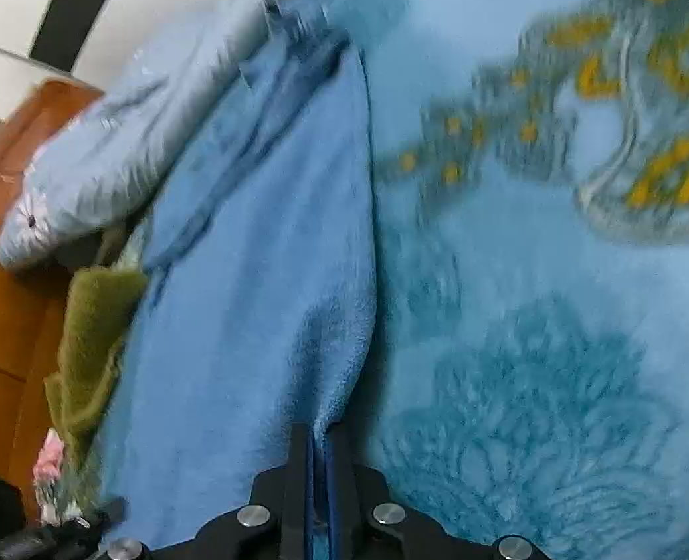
[request] Which one is more distant from the lens: the point at [492, 512] or the point at [72, 509]?
[reply] the point at [72, 509]
[request] The point at [409, 180] — depth?
[reply] roughly 6.2 inches
[request] Nearer to camera: the point at [615, 230], or the point at [420, 59]?
[reply] the point at [615, 230]
[request] What's the camera depth reading for the point at [463, 528]?
[reply] roughly 3.5 inches
[request] How much is the distance from the point at [409, 180] to the point at [72, 509]?
[reply] roughly 25.1 inches
[request] What depth does the camera see the point at [441, 18] at?
[reply] roughly 7.5 inches
[request] Find the distance between the point at [615, 230] and the point at [463, 528].
[reply] roughly 3.4 inches
[request] The point at [441, 18] from the point at [492, 512], distance?
[reply] roughly 9.1 inches
